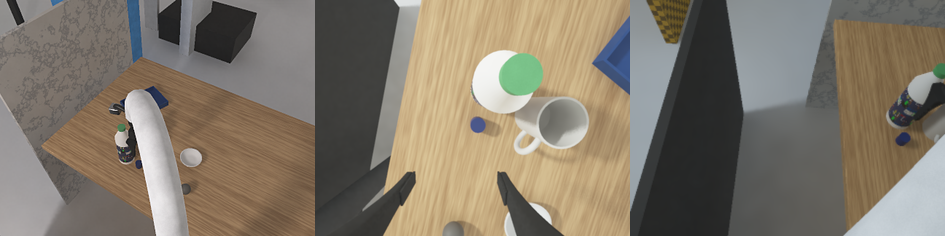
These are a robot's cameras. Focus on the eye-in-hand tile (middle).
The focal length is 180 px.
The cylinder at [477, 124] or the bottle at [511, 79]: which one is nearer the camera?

the bottle

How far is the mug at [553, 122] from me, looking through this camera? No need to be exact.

32 centimeters

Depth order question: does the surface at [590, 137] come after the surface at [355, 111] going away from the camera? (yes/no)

no

